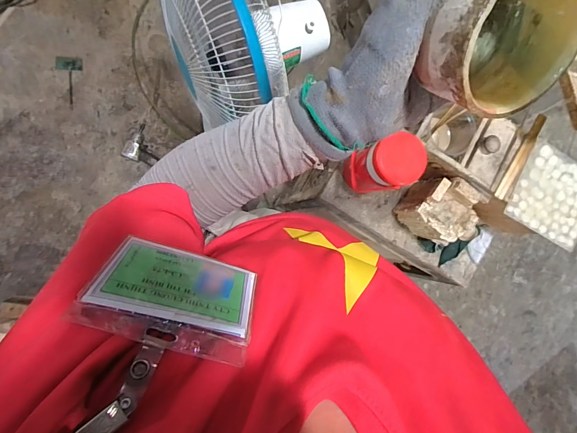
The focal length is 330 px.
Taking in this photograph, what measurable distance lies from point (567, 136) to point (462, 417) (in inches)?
74.10

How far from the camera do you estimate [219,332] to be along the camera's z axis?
0.641 feet

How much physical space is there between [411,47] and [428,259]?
78.1 centimetres

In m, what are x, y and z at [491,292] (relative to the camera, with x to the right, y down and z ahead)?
(0.982, 0.365, 1.585)

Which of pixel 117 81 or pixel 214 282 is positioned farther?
pixel 117 81

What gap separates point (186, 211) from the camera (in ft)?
0.915

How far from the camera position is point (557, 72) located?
19.3 cm

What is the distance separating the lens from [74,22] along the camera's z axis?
1243 millimetres

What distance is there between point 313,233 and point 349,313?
0.141 metres

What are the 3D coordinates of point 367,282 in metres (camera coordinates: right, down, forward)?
(0.071, 0.059, 0.292)

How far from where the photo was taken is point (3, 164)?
120.2 cm

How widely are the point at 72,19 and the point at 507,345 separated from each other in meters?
2.368

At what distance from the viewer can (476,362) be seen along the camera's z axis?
0.896 ft

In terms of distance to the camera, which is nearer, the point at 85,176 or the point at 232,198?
the point at 232,198

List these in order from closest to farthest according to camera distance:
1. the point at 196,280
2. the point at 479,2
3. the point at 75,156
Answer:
the point at 479,2 < the point at 196,280 < the point at 75,156

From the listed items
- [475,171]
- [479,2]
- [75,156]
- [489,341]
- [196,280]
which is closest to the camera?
[479,2]

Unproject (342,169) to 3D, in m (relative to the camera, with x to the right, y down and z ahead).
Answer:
(0.137, -0.120, 0.827)

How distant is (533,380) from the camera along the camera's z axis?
5.504 feet

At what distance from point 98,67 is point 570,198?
61.09 inches

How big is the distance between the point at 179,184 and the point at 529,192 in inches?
30.32

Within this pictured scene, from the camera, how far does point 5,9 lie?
1207 millimetres

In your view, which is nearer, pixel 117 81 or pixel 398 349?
pixel 398 349

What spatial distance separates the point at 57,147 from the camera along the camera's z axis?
1.239m
